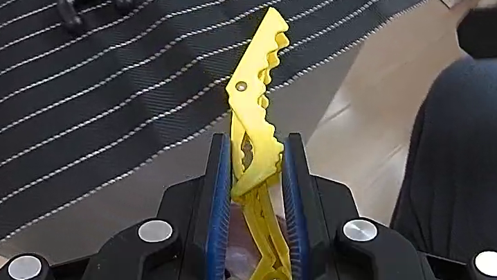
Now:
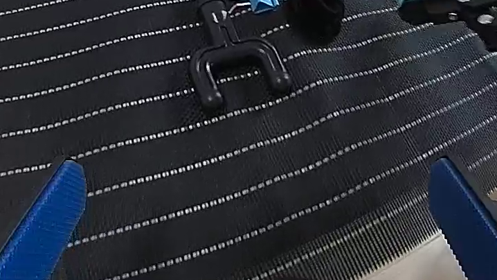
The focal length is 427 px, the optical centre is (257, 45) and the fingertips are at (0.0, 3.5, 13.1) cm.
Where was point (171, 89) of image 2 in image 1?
[47, 25]
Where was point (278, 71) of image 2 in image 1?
out of view
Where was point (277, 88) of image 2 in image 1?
[122, 7]
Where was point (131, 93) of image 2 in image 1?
[20, 34]
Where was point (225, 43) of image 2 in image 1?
out of view
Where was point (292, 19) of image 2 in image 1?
out of view
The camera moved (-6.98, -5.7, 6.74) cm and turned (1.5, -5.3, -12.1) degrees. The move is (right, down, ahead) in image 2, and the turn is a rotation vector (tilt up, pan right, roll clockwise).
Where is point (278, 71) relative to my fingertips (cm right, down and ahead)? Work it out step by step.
Match in image 1: out of view, so can't triangulate
Depth ≈ 22.4 cm
Right of the camera = (x − centre x) × depth / focal length = (278 − 257) × 22.4 / 427 = 1.1 cm
Down from the camera = (y − centre y) × depth / focal length = (71 − 45) × 22.4 / 427 = 1.4 cm
Offset = (right, down, depth) − fingertips = (1.1, 1.4, 22.4) − (0.0, 3.5, 13.1) = (1.1, -2.1, 9.3) cm
Would closing now pinch that exact spot? no
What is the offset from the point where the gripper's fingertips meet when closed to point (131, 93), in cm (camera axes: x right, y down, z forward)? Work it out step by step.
Match in image 1: (20, 34)
Lens distortion: too large to triangulate
Depth ≈ 21.0 cm
Right of the camera ≈ -6.4 cm
Down from the camera ≈ 2.4 cm
Offset = (right, down, depth) − fingertips = (-6.4, 2.4, 21.0) − (0.0, 3.5, 13.1) = (-6.4, -1.1, 7.9) cm
Would closing now pinch that exact spot? no
